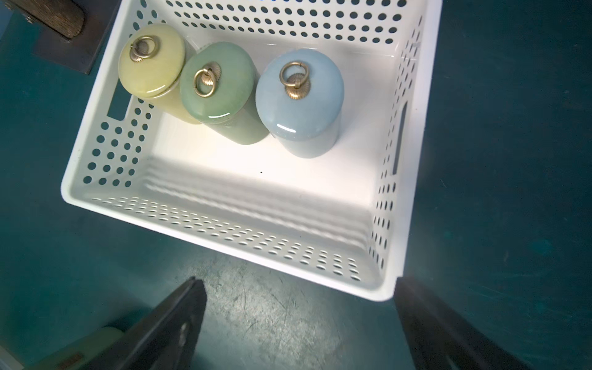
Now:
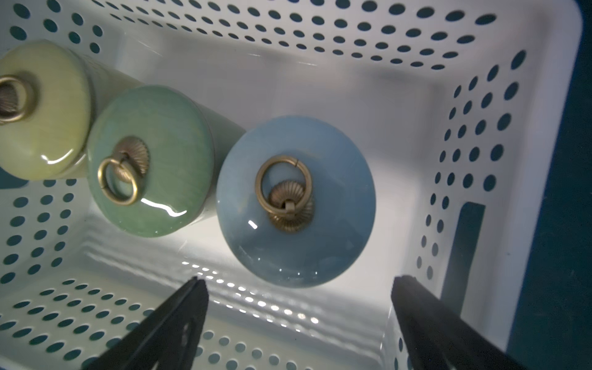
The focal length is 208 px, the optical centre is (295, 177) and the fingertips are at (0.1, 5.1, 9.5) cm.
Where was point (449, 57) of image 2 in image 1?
[393, 32]
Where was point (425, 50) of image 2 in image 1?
[377, 28]
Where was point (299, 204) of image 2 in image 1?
[302, 81]
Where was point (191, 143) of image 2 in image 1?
[244, 64]
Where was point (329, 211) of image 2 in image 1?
[317, 89]
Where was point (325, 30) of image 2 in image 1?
[318, 20]
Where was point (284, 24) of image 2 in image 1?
[293, 17]
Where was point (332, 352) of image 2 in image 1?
[327, 243]
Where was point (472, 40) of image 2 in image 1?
[400, 18]
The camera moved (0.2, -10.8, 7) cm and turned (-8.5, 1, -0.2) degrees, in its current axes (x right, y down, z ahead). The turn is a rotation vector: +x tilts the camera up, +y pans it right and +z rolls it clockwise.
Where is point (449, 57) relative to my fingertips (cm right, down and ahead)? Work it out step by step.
Match in image 1: (393, 32)
Lens distortion: small, but non-square pixels can throw off triangulation
Depth ≈ 13.7 cm
Right of the camera ≈ 10.2 cm
Down from the camera ≈ -7.4 cm
From the fingertips = (right, down, depth) − fingertips = (10.2, -7.4, 13.7) − (0.1, 5.1, 9.5) = (10.1, -12.5, 4.2) cm
Between the fingers? no
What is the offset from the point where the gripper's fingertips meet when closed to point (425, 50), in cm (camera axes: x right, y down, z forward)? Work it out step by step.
Match in image 1: (377, 28)
Lens distortion: small, but non-square pixels can throw off triangulation
Depth ≈ 13.6 cm
Right of the camera ≈ 8.5 cm
Down from the camera ≈ -7.8 cm
From the fingertips = (right, down, depth) − fingertips = (8.5, -7.8, 13.6) − (0.1, 5.1, 9.5) = (8.4, -12.9, 4.1) cm
Between the fingers? no
